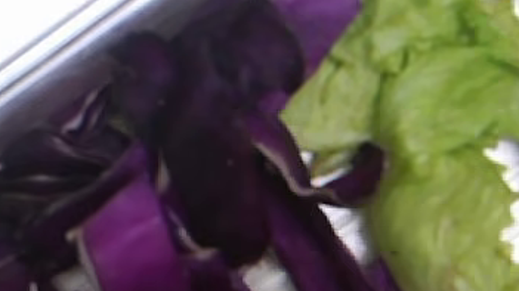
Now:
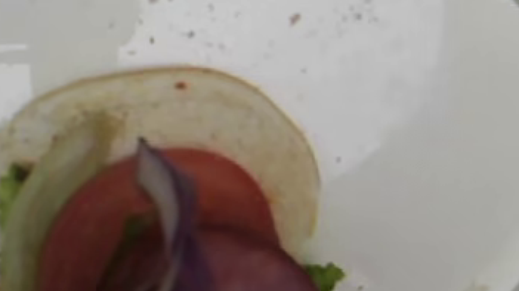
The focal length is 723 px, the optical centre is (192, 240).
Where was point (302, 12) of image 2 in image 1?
out of view
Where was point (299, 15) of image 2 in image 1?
out of view
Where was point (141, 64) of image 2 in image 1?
out of view
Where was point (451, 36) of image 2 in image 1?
out of view
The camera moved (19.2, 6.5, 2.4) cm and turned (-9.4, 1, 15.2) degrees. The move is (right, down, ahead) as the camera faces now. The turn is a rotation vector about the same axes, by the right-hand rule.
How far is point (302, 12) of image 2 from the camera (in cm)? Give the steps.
Same point in image 1: out of view, so can't triangulate
Estimated depth ≈ 17.8 cm
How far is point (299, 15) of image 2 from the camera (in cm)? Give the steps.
Same point in image 1: out of view, so can't triangulate
Estimated depth ≈ 17.8 cm
